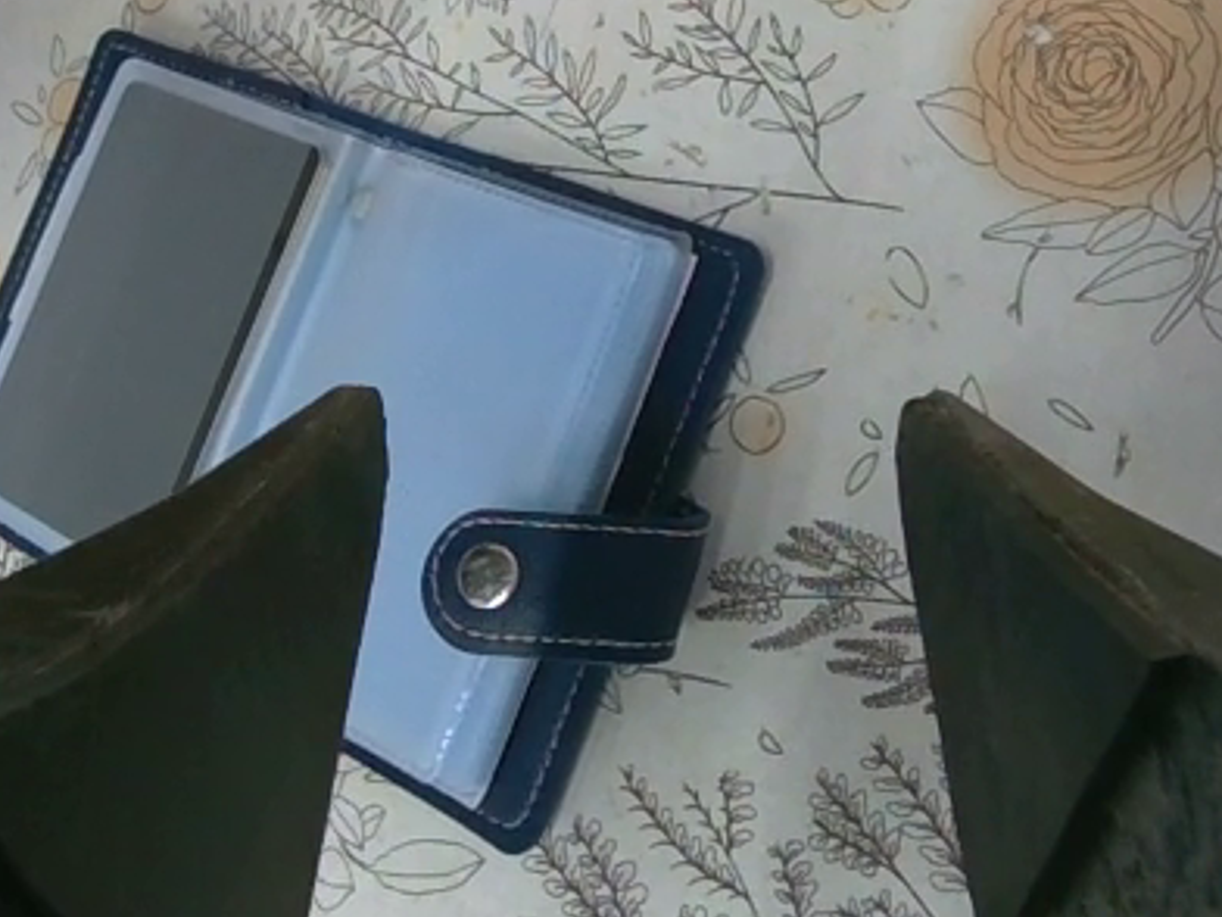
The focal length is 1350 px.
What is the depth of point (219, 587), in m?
0.093
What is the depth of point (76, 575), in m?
0.091
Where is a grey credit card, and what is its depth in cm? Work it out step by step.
Location: (197, 182)
Endpoints: (48, 525), (220, 114)
Size in pixels = sqrt((220 - 48)**2 + (525 - 114)**2) = 446 px
Physical size ~ 8.5 cm
Depth = focal length * physical size / size in pixels = 1350 * 8.5 / 446 = 25.7 cm
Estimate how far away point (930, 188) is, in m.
0.217
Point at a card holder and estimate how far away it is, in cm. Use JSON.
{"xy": [434, 276], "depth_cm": 23.6}
